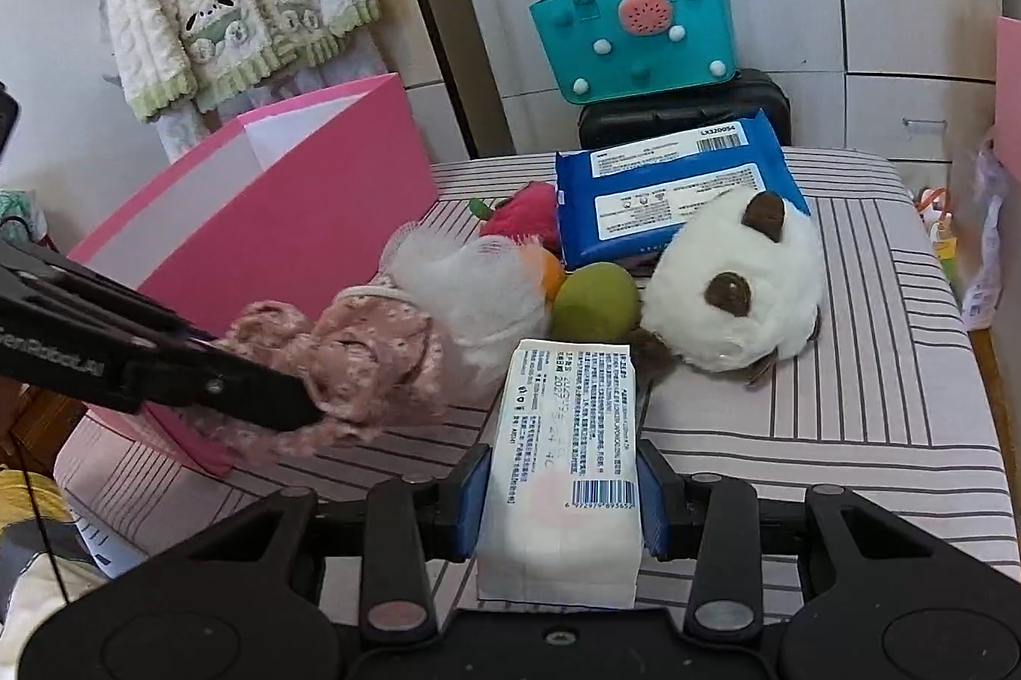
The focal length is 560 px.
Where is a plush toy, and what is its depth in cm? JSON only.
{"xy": [739, 292], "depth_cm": 18.9}
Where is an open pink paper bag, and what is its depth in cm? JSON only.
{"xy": [269, 217], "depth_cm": 26.7}
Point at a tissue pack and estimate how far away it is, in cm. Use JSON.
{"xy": [564, 448], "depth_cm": 13.4}
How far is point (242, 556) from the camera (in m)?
0.07
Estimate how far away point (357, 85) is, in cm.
37.9
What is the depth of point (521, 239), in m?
0.32
